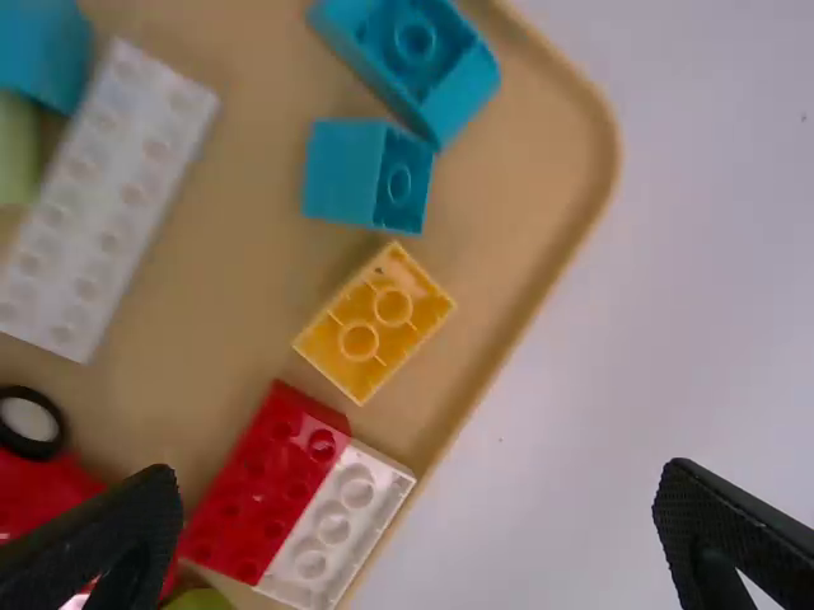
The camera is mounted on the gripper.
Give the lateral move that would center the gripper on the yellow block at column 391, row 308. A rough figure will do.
0.01 m left.
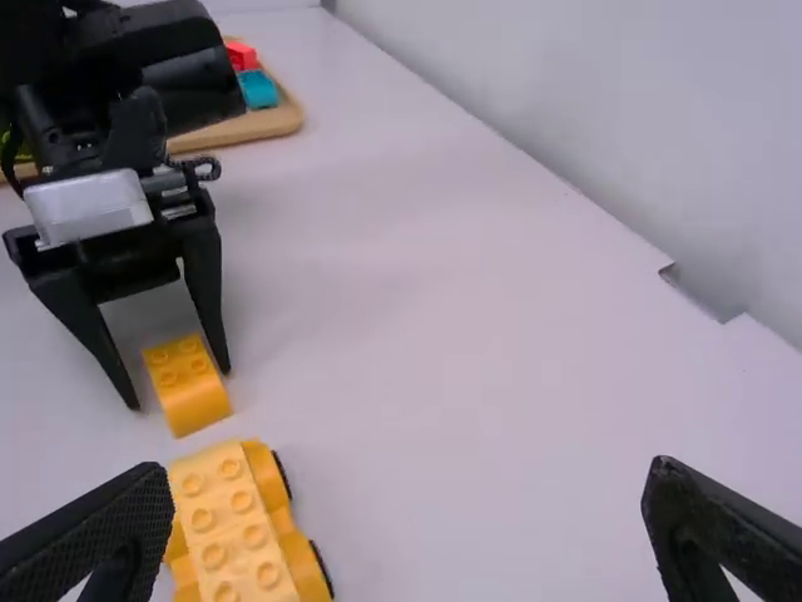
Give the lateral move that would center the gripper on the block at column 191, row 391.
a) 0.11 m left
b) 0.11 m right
a)
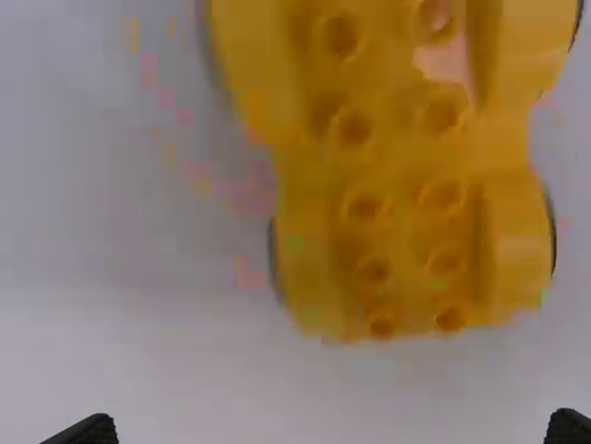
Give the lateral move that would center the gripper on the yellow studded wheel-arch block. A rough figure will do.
0.01 m right.
